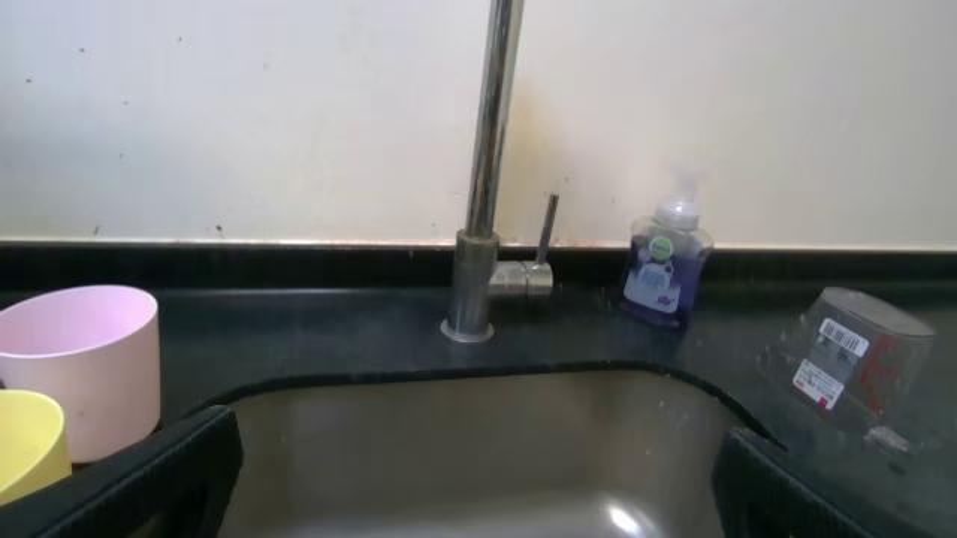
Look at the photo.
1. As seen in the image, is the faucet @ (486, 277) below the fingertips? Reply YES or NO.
NO.
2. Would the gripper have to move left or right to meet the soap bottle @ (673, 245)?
right
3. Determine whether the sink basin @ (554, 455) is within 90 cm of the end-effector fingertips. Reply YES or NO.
YES.
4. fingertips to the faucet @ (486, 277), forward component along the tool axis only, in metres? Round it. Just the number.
0.29
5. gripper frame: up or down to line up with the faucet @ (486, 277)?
down
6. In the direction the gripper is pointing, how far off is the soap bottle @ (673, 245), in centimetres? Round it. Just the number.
37
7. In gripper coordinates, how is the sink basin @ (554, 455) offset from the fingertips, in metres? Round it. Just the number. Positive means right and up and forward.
[0.07, -0.29, 0.24]
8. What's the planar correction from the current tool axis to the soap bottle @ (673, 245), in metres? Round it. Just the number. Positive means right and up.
[0.19, -0.13]
